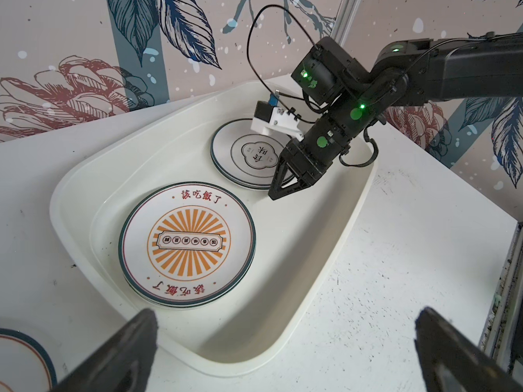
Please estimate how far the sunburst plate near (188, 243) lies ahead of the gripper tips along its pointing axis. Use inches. 9.1 in
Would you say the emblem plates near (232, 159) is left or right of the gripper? left
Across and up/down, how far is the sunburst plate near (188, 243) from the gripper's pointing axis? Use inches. 5.3 in left and 6.6 in down
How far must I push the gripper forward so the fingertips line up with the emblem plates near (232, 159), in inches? 15.7 in
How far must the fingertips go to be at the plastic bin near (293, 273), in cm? 32.9 cm
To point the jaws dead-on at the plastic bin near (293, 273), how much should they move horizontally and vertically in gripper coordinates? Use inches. 0.7 in right and 9.0 in down
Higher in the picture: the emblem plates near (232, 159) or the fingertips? the emblem plates near (232, 159)
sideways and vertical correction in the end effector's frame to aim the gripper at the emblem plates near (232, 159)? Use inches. 3.7 in left and 4.8 in down
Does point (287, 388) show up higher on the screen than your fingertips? no
